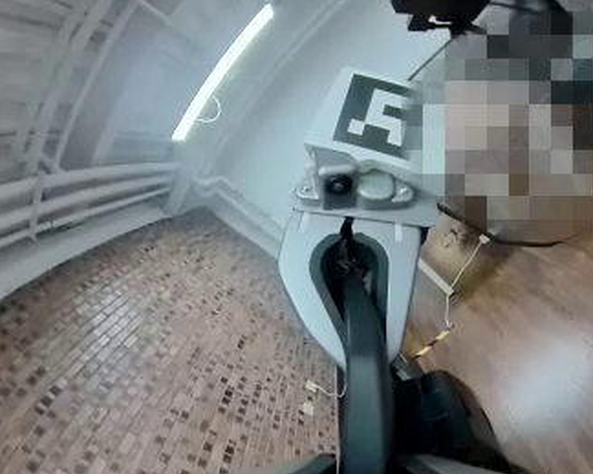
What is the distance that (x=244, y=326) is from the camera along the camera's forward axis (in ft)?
7.07

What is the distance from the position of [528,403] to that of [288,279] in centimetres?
128.9

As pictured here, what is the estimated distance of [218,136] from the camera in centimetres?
283.6

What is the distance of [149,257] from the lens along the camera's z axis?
218.8 cm

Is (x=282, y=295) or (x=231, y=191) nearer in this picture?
(x=282, y=295)

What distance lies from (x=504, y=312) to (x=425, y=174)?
5.168ft

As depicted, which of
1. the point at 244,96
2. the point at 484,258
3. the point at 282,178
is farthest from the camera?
the point at 282,178

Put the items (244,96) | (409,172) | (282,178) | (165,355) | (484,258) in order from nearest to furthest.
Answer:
(409,172), (165,355), (484,258), (244,96), (282,178)

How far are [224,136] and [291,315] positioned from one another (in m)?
1.93

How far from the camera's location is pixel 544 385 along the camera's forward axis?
2.425ft

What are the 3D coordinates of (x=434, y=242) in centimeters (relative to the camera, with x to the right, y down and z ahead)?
(135.9, 0.5, 255.7)

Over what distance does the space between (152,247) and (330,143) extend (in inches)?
97.18

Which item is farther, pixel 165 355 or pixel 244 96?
pixel 244 96

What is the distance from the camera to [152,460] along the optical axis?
935mm

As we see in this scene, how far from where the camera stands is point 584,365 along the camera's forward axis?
637 millimetres

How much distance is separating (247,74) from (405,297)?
10.043 feet

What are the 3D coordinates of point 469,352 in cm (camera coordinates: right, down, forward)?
(97.1, 61.8, 125.5)

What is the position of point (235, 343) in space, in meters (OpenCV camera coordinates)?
(-0.470, 0.749, 1.929)

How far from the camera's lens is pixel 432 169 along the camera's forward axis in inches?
6.41

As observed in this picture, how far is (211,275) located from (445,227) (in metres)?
2.29

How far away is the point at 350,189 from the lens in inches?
7.16

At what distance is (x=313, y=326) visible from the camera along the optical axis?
167 mm

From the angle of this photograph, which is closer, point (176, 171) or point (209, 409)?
point (209, 409)
